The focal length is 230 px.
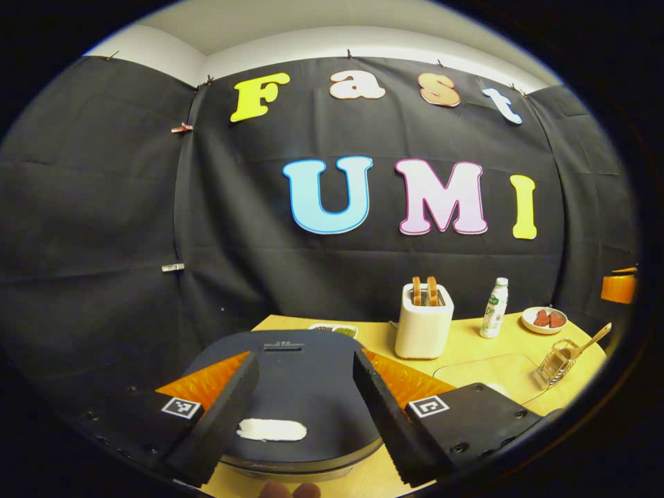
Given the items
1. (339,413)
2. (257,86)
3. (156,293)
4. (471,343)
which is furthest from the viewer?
(257,86)

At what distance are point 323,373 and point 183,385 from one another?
160 mm

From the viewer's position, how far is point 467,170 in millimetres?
685

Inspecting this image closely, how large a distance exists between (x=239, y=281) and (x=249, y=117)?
2.641 feet

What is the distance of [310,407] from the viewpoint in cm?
14.4

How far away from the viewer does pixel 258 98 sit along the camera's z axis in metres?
0.738

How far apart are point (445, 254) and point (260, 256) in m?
0.678

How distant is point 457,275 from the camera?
73.1 centimetres

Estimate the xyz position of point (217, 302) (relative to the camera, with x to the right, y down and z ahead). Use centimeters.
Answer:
(-48.4, 26.2, 83.6)

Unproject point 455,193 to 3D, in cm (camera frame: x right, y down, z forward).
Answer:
(46.0, -22.7, 70.2)

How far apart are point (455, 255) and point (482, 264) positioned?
13.8cm

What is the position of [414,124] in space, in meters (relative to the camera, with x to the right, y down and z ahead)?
(0.339, -0.545, 0.693)

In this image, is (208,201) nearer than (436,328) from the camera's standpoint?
No

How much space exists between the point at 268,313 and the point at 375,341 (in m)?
0.454

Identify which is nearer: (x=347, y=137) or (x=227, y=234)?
(x=347, y=137)

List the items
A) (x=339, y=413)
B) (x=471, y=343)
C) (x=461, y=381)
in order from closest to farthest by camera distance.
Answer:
1. (x=339, y=413)
2. (x=461, y=381)
3. (x=471, y=343)

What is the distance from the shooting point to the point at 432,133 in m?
0.689

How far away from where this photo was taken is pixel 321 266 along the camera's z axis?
30.87 inches

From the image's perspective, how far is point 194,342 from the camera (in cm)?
78.1

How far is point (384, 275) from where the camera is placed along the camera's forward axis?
2.505 ft

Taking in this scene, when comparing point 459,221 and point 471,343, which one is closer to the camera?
point 471,343

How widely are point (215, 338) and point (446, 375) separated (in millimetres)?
918

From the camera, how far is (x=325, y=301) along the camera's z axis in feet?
2.613
